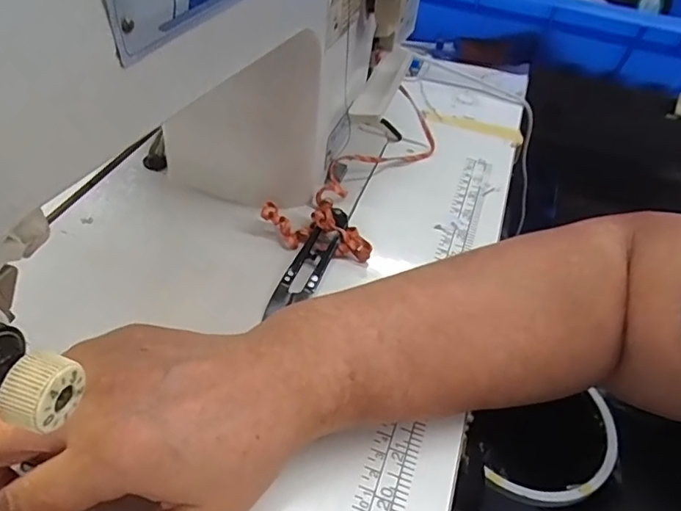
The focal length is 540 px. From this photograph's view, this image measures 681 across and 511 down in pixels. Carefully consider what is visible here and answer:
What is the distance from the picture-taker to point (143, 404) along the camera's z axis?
20.7cm

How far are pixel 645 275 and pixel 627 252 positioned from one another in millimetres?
16

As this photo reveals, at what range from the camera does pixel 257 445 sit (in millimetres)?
219

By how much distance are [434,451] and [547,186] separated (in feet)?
3.334

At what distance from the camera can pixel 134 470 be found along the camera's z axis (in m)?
0.196

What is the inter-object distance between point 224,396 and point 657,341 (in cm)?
21.7

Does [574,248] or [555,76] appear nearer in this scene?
[574,248]

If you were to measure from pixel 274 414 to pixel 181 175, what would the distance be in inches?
8.91

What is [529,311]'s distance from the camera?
0.900ft

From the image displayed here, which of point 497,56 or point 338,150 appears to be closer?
point 338,150

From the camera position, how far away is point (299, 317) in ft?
0.833

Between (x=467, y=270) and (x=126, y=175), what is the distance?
0.257 meters

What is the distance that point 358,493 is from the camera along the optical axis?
0.252m

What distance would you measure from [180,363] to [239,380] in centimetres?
2.6

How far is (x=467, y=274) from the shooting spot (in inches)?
11.32

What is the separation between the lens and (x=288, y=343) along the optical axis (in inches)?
9.51

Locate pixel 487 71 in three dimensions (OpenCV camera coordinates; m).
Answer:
(0.160, -0.199, 0.584)

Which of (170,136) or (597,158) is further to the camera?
(597,158)

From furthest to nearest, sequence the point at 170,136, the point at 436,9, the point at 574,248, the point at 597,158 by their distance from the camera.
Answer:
the point at 597,158, the point at 436,9, the point at 170,136, the point at 574,248

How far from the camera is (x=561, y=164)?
107.1cm

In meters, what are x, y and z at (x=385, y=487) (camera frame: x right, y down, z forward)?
(0.021, 0.110, 0.256)

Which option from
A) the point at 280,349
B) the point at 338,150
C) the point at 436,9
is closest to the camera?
the point at 280,349

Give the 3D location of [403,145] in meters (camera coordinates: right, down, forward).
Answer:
(0.055, -0.096, 0.470)
